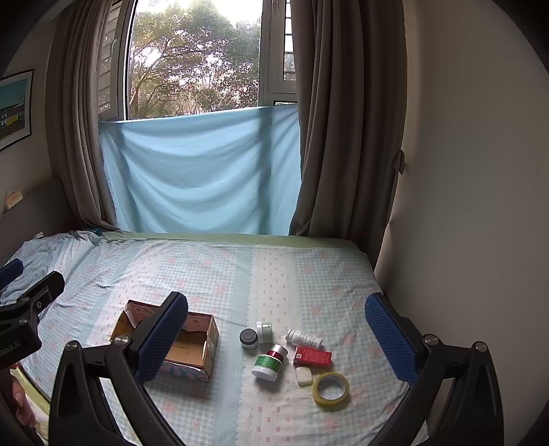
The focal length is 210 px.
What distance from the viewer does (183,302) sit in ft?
0.356

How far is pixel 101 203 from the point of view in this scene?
1021 mm

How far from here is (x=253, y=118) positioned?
94.5cm

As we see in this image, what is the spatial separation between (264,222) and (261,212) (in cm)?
6.4

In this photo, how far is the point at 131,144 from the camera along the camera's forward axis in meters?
0.975

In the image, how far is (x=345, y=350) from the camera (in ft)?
1.800

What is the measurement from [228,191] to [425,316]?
1142 millimetres

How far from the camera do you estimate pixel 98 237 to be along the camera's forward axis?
92.9 cm

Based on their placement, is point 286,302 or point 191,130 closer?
point 286,302

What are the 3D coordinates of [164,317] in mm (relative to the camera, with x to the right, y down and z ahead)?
(-54, 40, 86)

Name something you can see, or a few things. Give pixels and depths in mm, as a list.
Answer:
- small white rounded case [304,375]: 482 mm
- dark round lidded jar [249,338]: 554 mm
- red rectangular carton [313,357]: 506 mm
- pale green-banded jar [264,332]: 559 mm
- box [192,347]: 548 mm

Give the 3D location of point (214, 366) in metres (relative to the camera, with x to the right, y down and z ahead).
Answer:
(-0.175, 0.380, 0.504)

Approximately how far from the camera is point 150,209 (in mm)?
1210

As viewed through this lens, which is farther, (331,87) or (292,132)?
(292,132)

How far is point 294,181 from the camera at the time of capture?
1.119m

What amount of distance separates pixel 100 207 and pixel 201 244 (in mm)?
834

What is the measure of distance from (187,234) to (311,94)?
2.959 feet

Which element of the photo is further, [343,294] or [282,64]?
[282,64]
